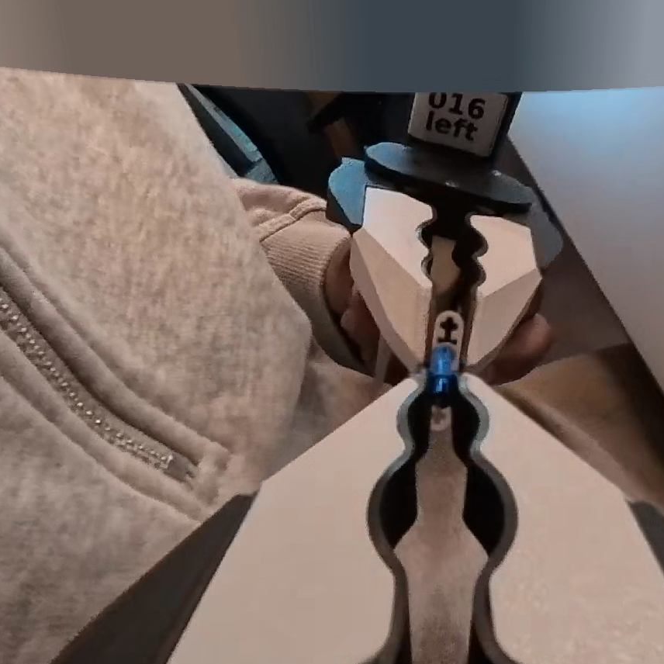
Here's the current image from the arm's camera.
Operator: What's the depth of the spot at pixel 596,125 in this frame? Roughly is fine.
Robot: approx. 0.42 m
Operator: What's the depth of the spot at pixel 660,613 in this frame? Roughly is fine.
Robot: approx. 0.07 m
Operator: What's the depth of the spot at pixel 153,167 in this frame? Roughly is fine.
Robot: approx. 0.25 m
